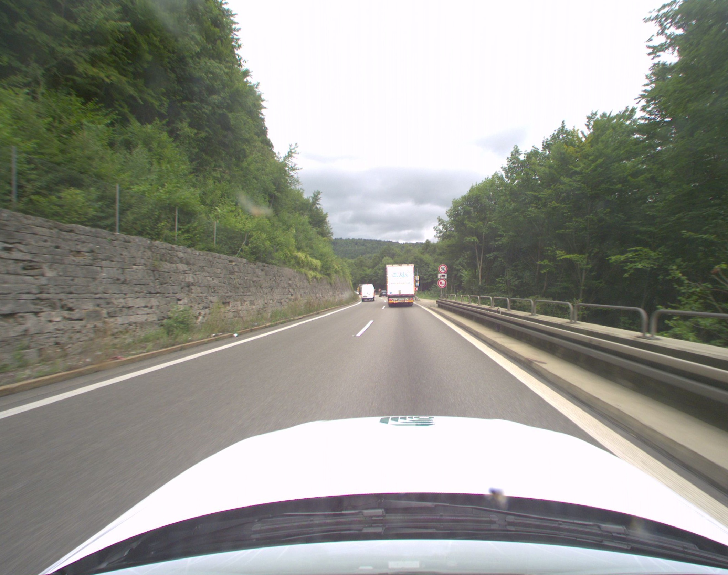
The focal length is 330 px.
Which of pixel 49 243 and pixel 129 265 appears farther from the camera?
pixel 129 265

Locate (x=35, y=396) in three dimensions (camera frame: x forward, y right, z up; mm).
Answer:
(5891, -5073, -1688)

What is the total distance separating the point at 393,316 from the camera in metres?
20.1

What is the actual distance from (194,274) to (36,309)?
561 centimetres

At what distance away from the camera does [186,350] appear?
33.1 feet

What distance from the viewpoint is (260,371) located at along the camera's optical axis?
6.84 metres

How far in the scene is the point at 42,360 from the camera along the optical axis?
734 cm

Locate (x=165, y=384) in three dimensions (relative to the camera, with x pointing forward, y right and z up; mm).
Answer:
(6213, -3365, -1648)

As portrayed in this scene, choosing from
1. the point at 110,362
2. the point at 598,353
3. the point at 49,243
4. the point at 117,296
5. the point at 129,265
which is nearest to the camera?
the point at 598,353

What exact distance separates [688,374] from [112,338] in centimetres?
1061

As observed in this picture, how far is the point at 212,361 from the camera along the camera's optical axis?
26.7ft

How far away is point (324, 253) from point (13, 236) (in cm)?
3081

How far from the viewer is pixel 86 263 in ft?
29.5

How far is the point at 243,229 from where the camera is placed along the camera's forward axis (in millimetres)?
18606

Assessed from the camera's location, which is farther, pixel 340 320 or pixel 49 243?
pixel 340 320

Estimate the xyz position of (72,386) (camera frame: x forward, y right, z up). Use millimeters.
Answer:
(6437, -4972, -1694)

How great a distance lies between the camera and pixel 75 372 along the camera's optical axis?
6907mm

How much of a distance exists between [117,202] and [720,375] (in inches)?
535

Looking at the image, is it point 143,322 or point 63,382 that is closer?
point 63,382

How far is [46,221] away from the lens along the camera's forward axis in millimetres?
8363

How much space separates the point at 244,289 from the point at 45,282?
8882mm

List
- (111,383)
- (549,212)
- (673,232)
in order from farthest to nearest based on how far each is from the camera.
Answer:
(549,212)
(673,232)
(111,383)

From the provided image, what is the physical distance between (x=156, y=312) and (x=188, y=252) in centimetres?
311
